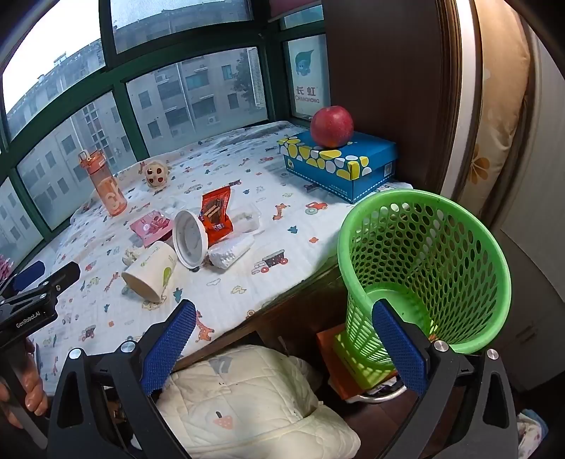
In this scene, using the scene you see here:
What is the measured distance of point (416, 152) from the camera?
351 millimetres

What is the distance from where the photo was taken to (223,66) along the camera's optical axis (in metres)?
0.650

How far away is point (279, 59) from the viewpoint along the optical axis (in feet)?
2.257

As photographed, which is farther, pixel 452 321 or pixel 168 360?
pixel 452 321

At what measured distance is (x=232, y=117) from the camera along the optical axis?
818 mm

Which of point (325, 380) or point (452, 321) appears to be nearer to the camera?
point (452, 321)

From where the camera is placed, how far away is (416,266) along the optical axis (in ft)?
1.265

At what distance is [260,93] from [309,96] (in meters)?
0.323

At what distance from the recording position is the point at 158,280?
28.0cm

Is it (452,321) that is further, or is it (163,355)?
(452,321)

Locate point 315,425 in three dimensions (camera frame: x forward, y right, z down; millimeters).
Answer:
(245, 53, 289)

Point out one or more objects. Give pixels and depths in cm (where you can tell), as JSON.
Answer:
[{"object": "quilted cushion", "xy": [247, 399], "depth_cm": 24.7}, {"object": "green mesh basket", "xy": [424, 254]}]

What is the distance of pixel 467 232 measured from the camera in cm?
26.4

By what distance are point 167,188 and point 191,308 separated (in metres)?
0.587

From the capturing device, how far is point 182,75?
59.1 cm

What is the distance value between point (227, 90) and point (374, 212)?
807mm

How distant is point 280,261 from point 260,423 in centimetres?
23.9

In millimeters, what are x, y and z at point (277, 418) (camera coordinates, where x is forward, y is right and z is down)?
(226, -6, 246)
